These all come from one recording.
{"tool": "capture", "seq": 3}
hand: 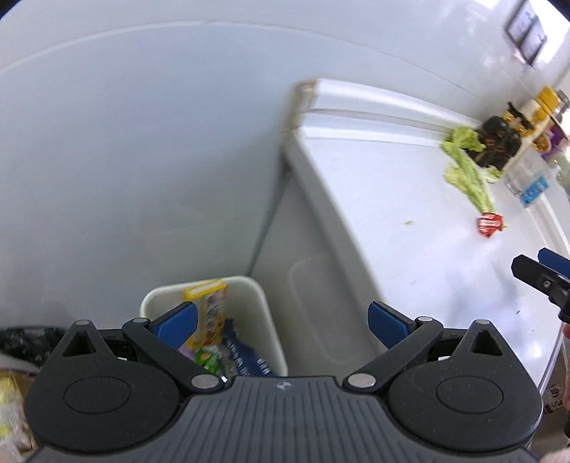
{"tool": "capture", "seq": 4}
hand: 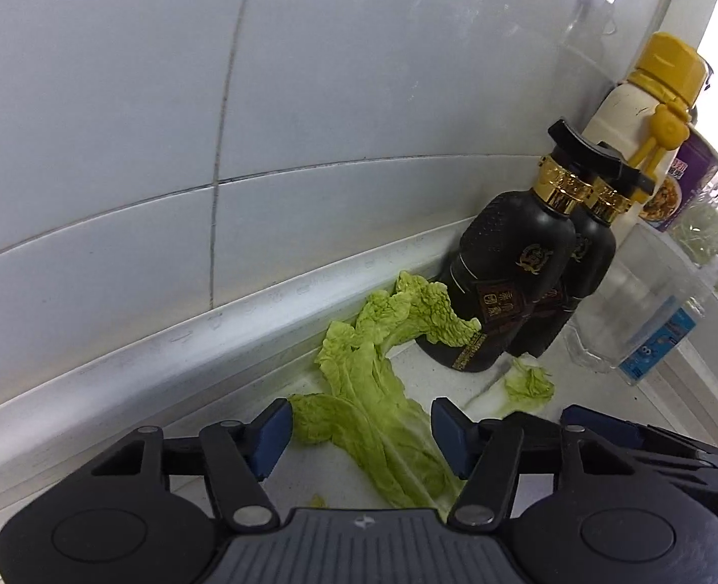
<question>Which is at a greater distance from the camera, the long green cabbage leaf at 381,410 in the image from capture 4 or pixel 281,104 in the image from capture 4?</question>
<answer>long green cabbage leaf at 381,410 in the image from capture 4</answer>
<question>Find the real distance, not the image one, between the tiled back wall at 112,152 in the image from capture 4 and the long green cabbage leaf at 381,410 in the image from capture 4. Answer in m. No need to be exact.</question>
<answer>0.15</answer>
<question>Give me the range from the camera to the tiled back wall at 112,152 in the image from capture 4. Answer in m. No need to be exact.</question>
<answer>0.06</answer>
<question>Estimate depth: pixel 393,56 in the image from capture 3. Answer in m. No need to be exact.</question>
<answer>0.21</answer>
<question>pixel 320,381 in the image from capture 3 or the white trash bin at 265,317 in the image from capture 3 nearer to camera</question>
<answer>pixel 320,381 in the image from capture 3</answer>
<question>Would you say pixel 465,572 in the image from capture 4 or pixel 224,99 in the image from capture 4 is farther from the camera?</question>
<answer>pixel 224,99 in the image from capture 4</answer>
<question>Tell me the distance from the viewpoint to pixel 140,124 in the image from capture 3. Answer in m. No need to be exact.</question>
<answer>0.19</answer>
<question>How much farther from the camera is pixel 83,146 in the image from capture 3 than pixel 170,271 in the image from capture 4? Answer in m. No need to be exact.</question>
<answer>0.08</answer>
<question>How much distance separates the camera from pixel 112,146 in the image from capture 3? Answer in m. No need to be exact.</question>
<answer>0.20</answer>
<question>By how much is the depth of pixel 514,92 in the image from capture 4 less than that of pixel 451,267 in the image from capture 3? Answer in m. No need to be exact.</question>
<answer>0.06</answer>
